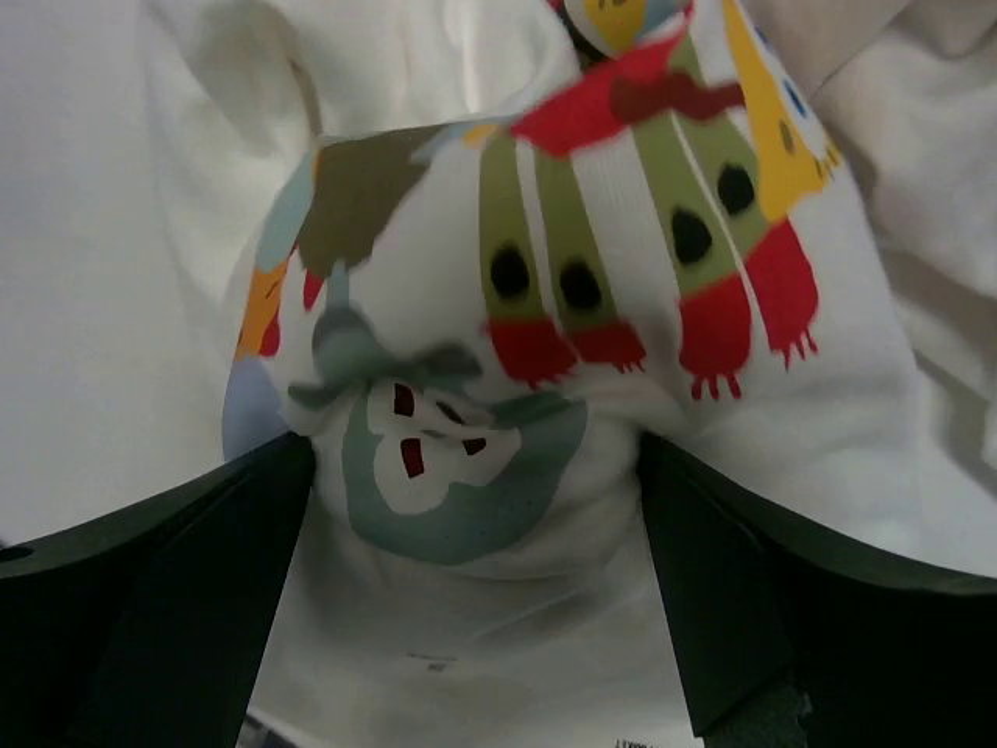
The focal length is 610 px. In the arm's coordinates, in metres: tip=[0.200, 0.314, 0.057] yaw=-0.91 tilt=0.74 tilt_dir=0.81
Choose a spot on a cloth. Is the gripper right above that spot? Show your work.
Cloth: at (493, 299)
Where the gripper would land: (473, 451)
Gap right in the picture ≈ 0.010 m
Gap up in the picture ≈ 0.037 m
Picture right, in the arm's axes = (cos(yaw), sin(yaw)) = (cos(-0.91), sin(-0.91)) = (0.614, -0.790)
Picture up, in the arm's axes = (-sin(yaw), cos(yaw)) = (0.790, 0.614)
Move = gap right × picture right + gap up × picture up = 0.010 × (0.614, -0.790) + 0.037 × (0.790, 0.614) = (0.035, 0.015) m
Target = tip + move = (0.200, 0.314) + (0.035, 0.015) = (0.235, 0.329) m
Length of the move = √(0.035² + 0.015²) = 0.038 m
Lined up (within 0.02 m)? 0.038 ≥ 0.02, so no
